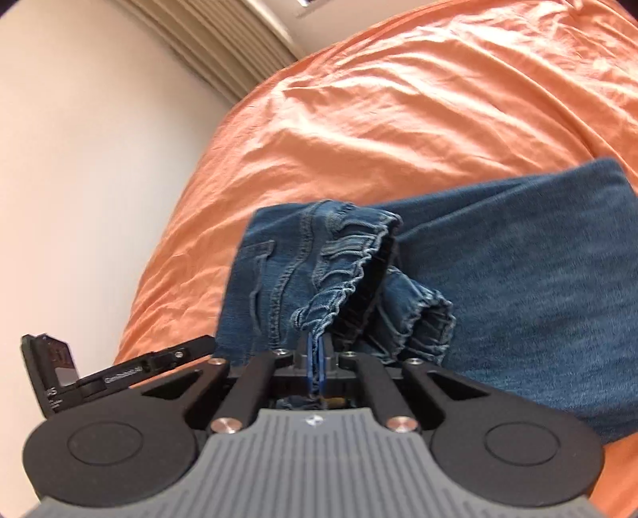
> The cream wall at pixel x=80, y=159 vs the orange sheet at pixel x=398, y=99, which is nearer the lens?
The orange sheet.
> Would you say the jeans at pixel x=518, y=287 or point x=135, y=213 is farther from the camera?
Point x=135, y=213.
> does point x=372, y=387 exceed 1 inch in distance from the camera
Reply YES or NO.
YES.
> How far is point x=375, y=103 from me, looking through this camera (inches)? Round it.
17 inches.
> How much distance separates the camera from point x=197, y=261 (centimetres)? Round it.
49 centimetres.
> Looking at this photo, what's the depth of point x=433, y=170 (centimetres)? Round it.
30 centimetres.
